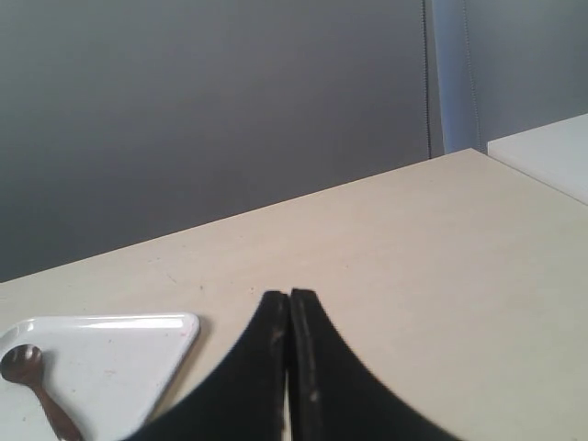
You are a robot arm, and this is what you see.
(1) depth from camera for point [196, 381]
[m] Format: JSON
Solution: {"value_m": 0.399}
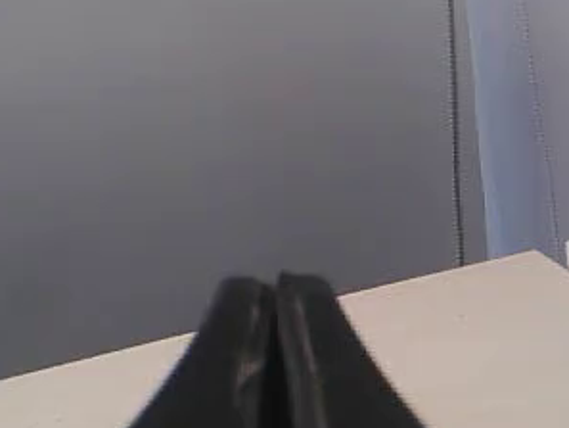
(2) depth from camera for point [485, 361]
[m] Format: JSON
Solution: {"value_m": 0.612}
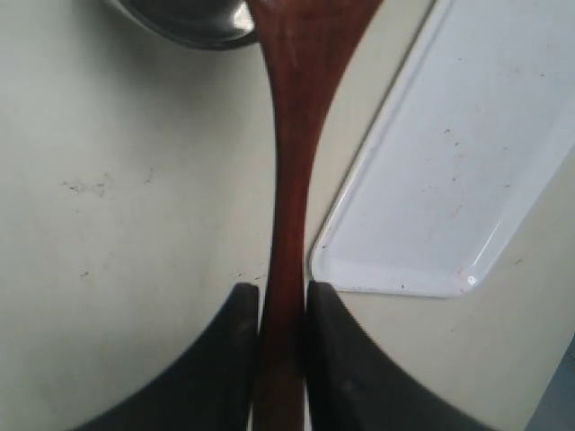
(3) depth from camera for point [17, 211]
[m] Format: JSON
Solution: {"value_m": 0.204}
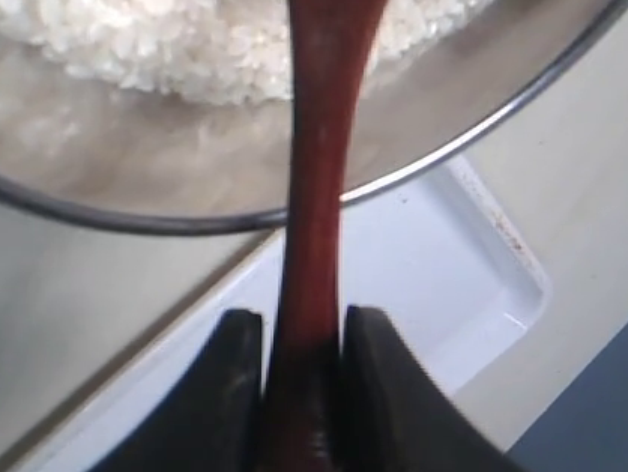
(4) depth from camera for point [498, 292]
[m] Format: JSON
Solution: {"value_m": 0.335}
